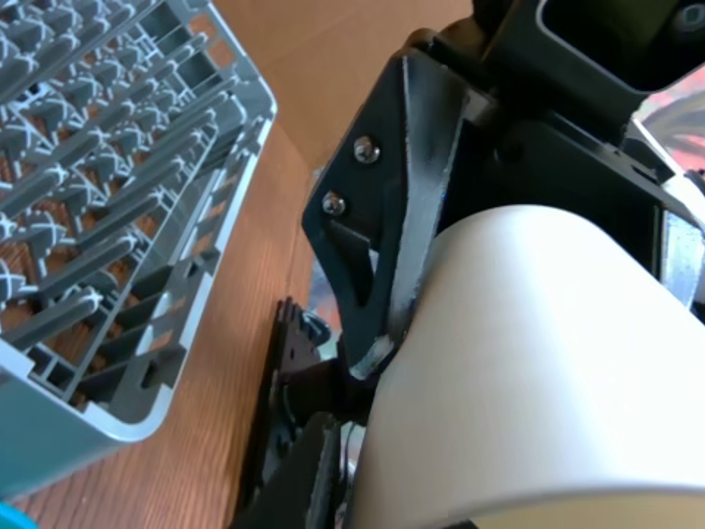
Where along the depth axis is the surface at 622,237, counting from the camera, in cm? A rough figure will do. 15
Which is the more faraway one, the surface at 552,299 or the surface at 143,390? surface at 143,390
Which of the surface at 266,27 and the surface at 131,33 is at the front, depth-wise? surface at 131,33
Is the surface at 538,419 less than 11 cm away from where the picture was taken? Write 1 for yes and 0 for no. 1
In this photo, does the surface at 544,109 lie less than 20 cm from the point the shot was taken from? Write 1 for yes and 0 for no. 1
Could you tell me how far apart the surface at 266,27 and the surface at 143,390 really are, in cm? A rough figure will do. 66
I'm wondering how far the surface at 131,33 is from the surface at 552,299. (Unit: cm) A rough figure will do. 59
What is the true 3D distance from the surface at 622,237 to the surface at 544,109, in cm? A rough figure will do. 5
